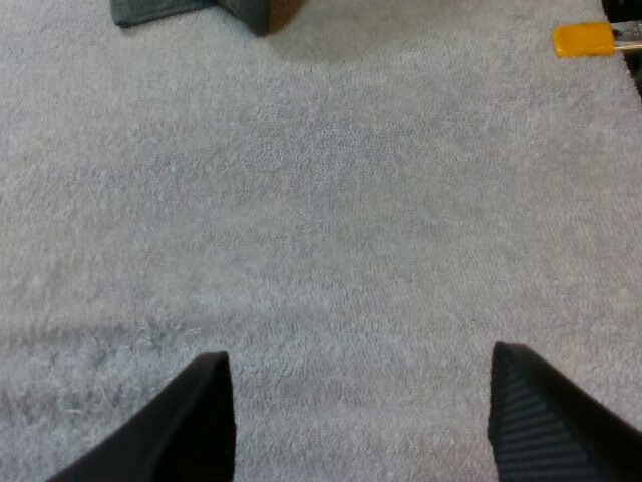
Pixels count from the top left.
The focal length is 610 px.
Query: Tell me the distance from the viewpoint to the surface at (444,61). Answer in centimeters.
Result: 30.4
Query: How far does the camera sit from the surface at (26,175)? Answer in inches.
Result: 11.8
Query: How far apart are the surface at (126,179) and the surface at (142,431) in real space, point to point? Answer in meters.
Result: 0.224
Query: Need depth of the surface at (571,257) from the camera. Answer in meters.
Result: 0.238
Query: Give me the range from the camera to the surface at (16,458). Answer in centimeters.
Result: 22.2
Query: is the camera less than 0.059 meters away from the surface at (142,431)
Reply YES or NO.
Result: NO
